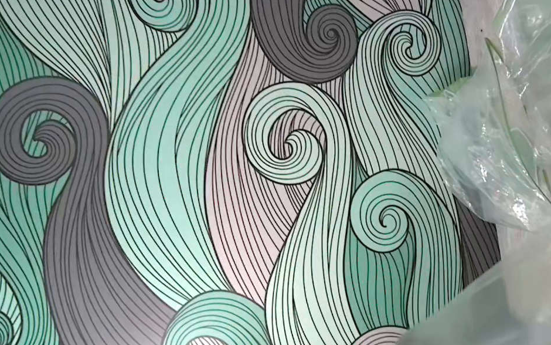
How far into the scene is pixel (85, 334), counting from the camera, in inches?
29.1 inches
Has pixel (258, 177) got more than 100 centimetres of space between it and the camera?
no
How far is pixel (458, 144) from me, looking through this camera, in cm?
59.1 centimetres
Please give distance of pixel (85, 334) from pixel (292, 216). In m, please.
0.356 metres
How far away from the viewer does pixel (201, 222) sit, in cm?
72.1 centimetres
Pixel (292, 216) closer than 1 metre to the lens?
yes
